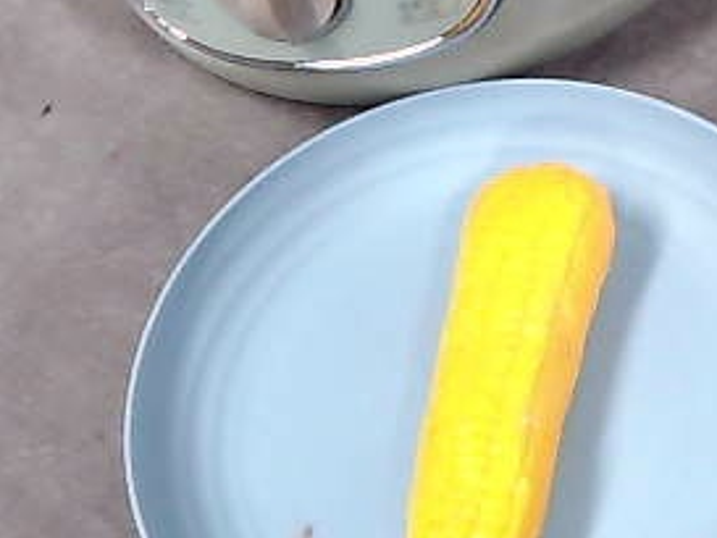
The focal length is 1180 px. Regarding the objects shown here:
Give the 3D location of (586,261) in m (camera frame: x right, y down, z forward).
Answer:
(0.061, -0.002, 0.322)

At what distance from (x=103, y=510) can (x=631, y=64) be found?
8.69 inches

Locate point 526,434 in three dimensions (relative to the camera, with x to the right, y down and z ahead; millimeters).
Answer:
(42, 42, 297)

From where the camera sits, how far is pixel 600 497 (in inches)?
12.32

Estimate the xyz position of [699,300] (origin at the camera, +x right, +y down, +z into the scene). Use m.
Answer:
(0.095, 0.009, 0.337)

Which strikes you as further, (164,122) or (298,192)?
(164,122)

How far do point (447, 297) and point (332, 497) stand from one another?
0.071 meters

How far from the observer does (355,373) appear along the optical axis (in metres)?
0.353

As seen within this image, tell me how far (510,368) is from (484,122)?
0.101 metres

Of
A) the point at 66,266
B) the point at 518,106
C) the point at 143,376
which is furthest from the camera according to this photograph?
the point at 66,266

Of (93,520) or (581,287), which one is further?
(93,520)

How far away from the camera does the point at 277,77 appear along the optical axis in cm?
38.6

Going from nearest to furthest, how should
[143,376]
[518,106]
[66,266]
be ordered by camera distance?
1. [143,376]
2. [518,106]
3. [66,266]

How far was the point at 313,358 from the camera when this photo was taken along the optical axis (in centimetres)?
35.9

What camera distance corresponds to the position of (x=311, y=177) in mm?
382

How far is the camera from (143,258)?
406mm

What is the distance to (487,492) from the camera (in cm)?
28.9

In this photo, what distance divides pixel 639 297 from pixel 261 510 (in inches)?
4.88

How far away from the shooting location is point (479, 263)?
32.3 centimetres

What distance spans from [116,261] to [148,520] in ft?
0.381

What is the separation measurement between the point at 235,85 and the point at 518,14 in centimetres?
12.4

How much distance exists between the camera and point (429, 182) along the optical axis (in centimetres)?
38.0

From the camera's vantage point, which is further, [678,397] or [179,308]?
[179,308]
